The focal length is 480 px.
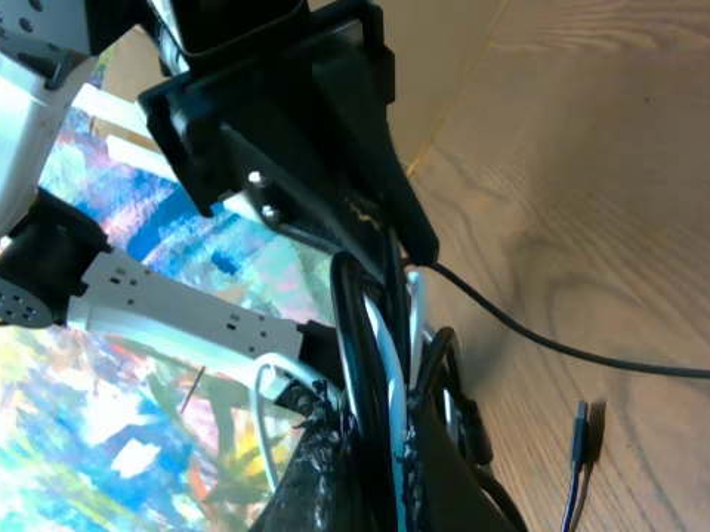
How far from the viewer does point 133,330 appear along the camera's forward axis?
399 mm

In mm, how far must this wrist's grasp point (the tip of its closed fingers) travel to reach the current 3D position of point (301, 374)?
344

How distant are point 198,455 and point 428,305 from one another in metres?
0.86

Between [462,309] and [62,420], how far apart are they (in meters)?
1.05

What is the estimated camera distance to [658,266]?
0.32 m

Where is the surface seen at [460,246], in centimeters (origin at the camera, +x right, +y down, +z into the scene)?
(13.5, -2.6, 61.4)

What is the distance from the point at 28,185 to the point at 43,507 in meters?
1.24

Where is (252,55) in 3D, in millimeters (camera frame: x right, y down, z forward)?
(-38, -78, 176)

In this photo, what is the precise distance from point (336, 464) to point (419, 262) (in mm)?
99

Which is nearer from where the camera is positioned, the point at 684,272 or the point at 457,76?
the point at 684,272

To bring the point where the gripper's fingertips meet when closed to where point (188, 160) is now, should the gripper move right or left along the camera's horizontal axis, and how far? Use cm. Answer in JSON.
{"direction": "left", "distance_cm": 6.5}

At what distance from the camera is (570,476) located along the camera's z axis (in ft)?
1.02

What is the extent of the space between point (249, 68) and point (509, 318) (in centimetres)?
35.2

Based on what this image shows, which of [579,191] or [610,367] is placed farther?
[579,191]

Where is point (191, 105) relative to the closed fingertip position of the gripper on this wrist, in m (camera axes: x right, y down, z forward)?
(-0.057, -0.091, 0.073)

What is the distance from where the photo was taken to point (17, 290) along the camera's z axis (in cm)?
35.3

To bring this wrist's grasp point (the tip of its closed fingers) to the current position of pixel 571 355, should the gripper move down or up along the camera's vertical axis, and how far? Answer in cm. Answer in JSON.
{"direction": "down", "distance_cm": 3.2}

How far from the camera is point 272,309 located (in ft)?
3.52

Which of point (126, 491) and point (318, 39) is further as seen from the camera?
point (126, 491)

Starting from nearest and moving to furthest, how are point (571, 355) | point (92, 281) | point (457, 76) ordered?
1. point (571, 355)
2. point (92, 281)
3. point (457, 76)

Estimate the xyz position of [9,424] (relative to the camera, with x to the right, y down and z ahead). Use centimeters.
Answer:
(-80.6, 37.1, 111.0)

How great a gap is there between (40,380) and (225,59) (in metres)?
1.17

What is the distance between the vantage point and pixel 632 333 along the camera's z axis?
314mm

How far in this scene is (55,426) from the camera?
1.13 metres

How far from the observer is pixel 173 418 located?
1.15 m

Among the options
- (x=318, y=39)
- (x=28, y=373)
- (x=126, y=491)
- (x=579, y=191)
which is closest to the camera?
(x=318, y=39)

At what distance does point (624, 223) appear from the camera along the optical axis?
360 millimetres
